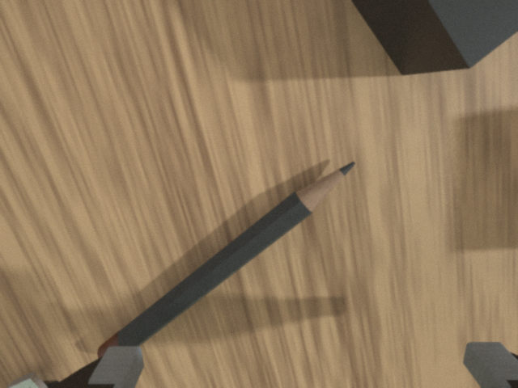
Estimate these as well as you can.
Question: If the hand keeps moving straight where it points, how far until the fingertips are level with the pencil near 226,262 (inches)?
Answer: 0.7 in

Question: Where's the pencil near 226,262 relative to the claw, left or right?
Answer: left

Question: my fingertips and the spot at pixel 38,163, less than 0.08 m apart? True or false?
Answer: false

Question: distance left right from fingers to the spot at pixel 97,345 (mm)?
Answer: left 79 mm

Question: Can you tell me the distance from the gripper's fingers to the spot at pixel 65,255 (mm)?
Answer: 91 mm

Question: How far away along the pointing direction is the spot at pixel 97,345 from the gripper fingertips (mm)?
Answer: 26 mm

